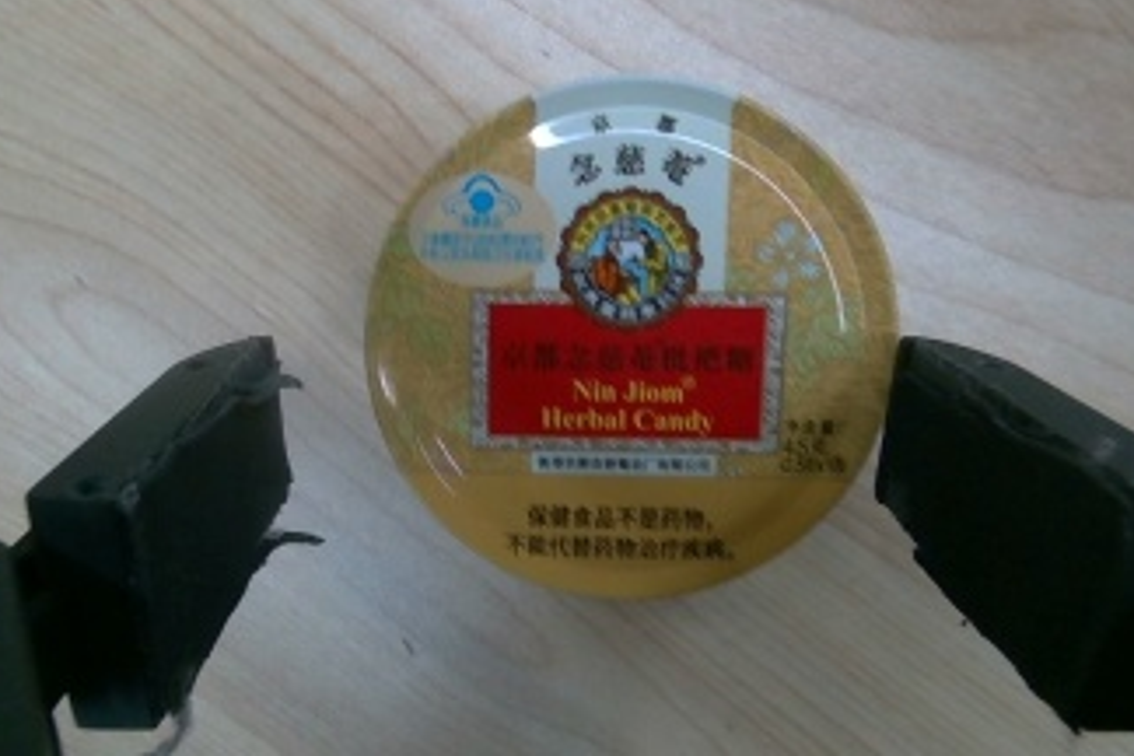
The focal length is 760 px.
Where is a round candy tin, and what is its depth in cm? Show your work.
Pixel: (631, 309)
Opposite edges: (631, 82), (631, 596)
Span in pixels = 596 - 82 = 514 px
True span: about 6.6 cm
Depth = focal length * true span / span in pixels = 760 * 6.6 / 514 = 9.8 cm
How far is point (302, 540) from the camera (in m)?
0.128
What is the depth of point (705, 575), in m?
0.101
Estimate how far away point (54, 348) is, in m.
0.125
